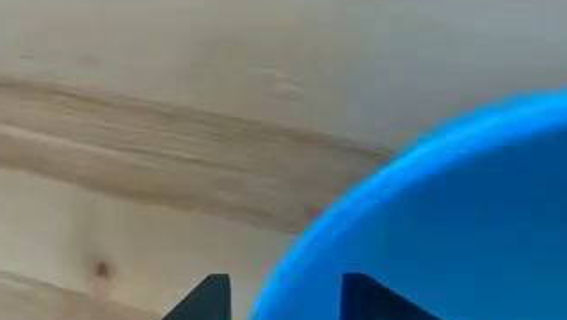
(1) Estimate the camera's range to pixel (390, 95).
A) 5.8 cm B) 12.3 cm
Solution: B)
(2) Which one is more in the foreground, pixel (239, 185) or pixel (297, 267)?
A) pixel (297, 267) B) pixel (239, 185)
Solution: A)
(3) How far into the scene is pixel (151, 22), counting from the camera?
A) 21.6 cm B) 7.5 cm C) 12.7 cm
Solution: C)
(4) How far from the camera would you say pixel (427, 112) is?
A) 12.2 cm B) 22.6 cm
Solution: A)
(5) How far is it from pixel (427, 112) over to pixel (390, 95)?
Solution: 0.8 cm.
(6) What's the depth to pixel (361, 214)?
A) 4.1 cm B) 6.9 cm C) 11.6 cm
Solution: C)
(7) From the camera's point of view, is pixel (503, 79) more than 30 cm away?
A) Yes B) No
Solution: B)
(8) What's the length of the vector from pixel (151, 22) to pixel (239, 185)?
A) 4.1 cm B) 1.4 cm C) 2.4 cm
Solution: A)
